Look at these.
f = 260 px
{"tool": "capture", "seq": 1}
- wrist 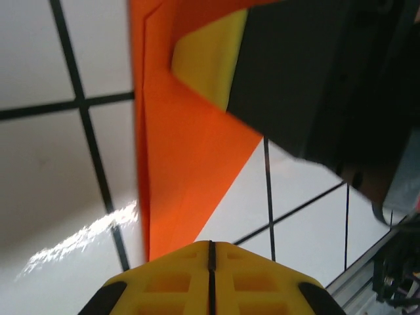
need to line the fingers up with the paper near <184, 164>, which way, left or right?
left
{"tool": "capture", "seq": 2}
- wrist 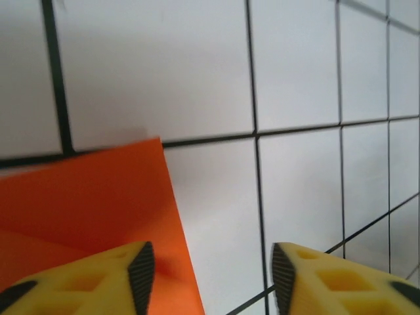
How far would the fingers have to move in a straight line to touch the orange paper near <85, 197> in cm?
5.2
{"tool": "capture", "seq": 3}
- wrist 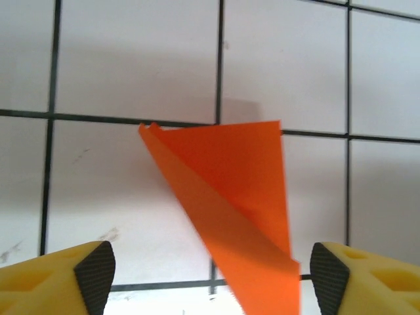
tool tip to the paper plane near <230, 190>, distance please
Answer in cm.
7.4
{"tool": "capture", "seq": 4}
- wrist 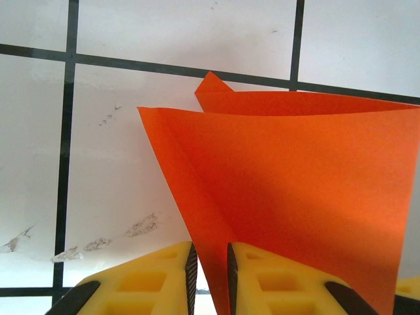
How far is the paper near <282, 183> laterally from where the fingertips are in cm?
right: 3.1
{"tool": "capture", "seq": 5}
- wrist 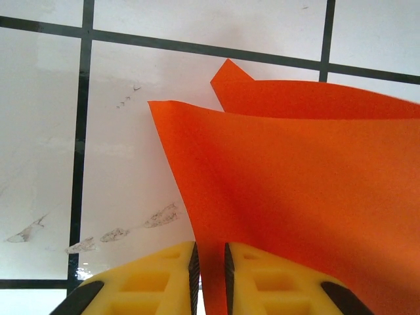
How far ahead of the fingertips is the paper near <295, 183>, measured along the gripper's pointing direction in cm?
2.9
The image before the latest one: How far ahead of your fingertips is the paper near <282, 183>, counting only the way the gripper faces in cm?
2.8
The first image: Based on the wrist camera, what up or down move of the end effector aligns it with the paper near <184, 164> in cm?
up: 1.0
